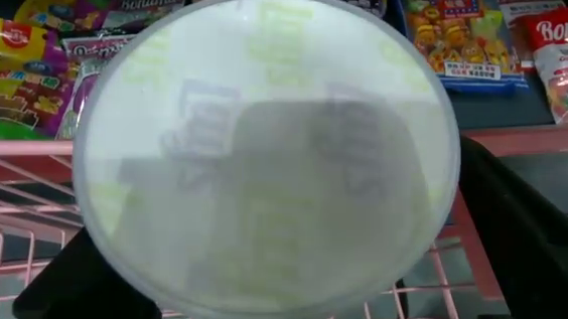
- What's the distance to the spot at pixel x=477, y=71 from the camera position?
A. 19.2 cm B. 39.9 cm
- B
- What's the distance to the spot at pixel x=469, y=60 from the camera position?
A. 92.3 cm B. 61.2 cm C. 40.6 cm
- C
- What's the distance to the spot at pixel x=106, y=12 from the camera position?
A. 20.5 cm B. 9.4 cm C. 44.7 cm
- C
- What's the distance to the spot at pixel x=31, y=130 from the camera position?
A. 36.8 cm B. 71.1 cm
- A
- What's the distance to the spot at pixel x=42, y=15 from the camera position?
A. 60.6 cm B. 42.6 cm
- B
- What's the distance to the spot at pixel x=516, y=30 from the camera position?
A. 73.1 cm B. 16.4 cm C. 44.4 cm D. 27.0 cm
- C
